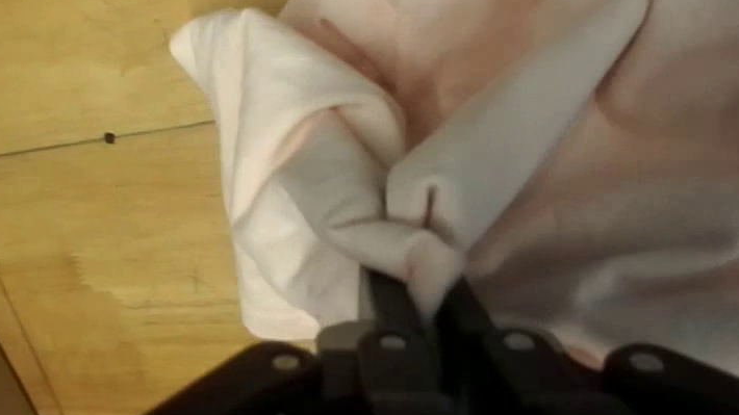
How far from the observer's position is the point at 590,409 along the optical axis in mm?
106

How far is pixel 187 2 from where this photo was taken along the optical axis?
28.9 centimetres

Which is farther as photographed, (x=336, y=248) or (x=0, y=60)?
(x=0, y=60)

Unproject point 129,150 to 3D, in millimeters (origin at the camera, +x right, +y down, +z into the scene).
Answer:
(-106, -25, 327)

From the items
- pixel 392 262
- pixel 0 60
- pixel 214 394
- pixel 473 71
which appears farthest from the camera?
pixel 0 60

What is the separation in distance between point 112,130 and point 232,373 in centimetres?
23.7

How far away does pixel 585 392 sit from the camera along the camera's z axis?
112mm

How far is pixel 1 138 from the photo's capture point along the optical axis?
34.5 centimetres

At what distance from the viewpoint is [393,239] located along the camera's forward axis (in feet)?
0.526

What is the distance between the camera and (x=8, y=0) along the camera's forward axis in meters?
0.312

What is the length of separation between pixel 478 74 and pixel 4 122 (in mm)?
232

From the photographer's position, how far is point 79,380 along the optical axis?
15.65 inches

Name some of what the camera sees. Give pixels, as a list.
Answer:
- cream cloth (730, 170)

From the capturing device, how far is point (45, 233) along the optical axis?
14.25 inches

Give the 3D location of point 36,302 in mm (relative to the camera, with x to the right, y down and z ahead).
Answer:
(-174, 50, 382)

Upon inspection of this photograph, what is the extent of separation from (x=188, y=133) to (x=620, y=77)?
180 millimetres

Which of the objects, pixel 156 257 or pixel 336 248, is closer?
pixel 336 248

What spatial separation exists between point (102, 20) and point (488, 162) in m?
0.200
